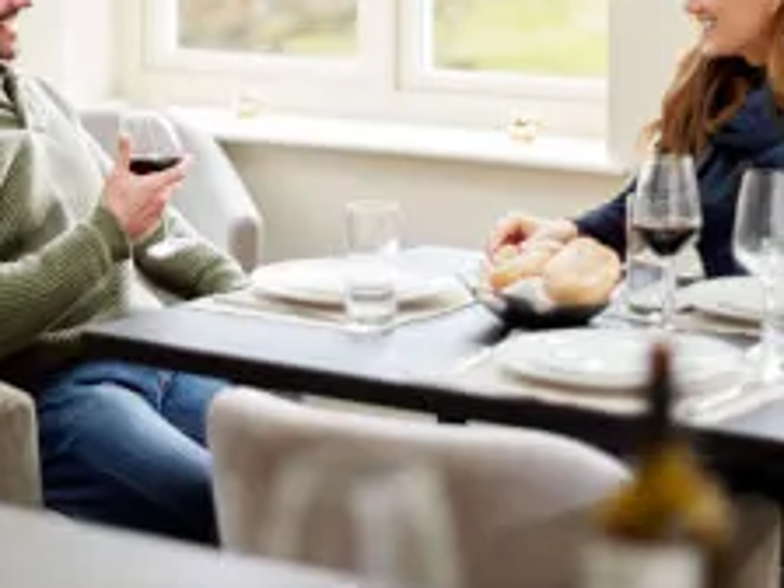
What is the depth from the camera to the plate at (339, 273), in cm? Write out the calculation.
Edge pixels: (251, 283), (457, 283)
Physical span across the line of sight ≈ 26.8 cm
Span in pixels = 457 - 251 = 206 px
Focal length ≈ 2930 px
Distance from the camera = focal length * physical span / span in pixels = 2930 * 26.8 / 206 = 381.2 cm
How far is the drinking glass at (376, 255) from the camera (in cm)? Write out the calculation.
Edge pixels: (373, 199), (373, 327)
Physical span across the line of sight ≈ 15.8 cm
Span in pixels = 327 - 199 = 128 px
Distance from the camera = focal length * physical span / span in pixels = 2930 * 15.8 / 128 = 361.7 cm
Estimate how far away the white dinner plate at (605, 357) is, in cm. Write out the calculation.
Edge pixels: (496, 359), (746, 363)
Physical span across the line of sight ≈ 28.8 cm
Span in pixels = sqrt((746 - 496)^2 + (363 - 359)^2) = 250 px
Distance from the camera = focal length * physical span / span in pixels = 2930 * 28.8 / 250 = 337.5 cm
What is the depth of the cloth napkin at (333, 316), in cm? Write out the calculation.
Edge pixels: (194, 304), (468, 305)
Physical span across the line of sight ≈ 35.5 cm
Span in pixels = sqrt((468 - 194)^2 + (305 - 304)^2) = 274 px
Distance from the camera = focal length * physical span / span in pixels = 2930 * 35.5 / 274 = 379.6 cm
